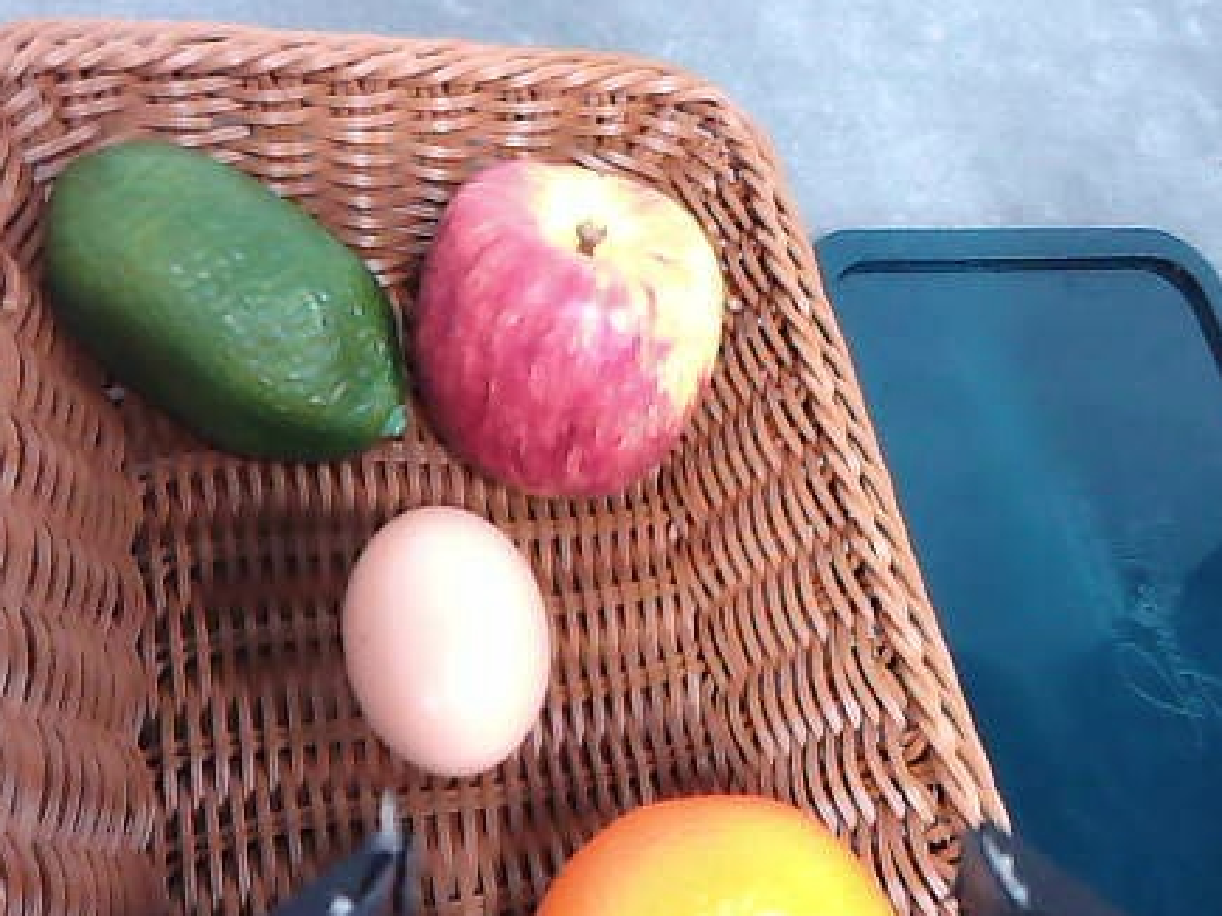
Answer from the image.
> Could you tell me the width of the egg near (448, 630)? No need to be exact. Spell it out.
four centimetres
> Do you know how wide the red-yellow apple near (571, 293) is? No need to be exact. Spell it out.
seven centimetres
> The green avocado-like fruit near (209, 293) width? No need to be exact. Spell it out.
five centimetres
